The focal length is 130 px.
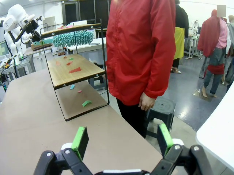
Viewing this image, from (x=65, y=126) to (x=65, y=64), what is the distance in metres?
0.313

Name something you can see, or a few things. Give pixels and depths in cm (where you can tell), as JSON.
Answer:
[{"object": "duster", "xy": [73, 37]}, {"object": "shelf", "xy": [73, 67], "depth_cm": 57.2}]

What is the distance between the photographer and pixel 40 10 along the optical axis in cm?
461.3

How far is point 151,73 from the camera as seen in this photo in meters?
0.561

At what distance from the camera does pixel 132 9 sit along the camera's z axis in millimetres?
502

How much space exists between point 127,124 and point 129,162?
16.2cm

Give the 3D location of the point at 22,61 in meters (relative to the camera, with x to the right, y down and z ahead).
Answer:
(-1.783, -0.549, 1.987)

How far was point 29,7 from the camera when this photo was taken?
4.181 metres

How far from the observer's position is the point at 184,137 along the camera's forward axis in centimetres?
133.0

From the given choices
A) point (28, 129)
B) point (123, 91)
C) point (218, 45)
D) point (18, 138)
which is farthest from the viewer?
point (218, 45)

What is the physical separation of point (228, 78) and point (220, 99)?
0.812 m

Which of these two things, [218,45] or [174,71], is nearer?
[218,45]

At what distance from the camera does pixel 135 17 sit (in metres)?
0.497

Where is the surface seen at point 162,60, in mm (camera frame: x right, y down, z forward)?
(185, -127, 511)

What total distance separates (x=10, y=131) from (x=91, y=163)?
410 millimetres

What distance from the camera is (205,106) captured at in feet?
5.745

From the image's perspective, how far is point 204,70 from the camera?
2.455 m

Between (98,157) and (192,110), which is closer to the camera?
(98,157)
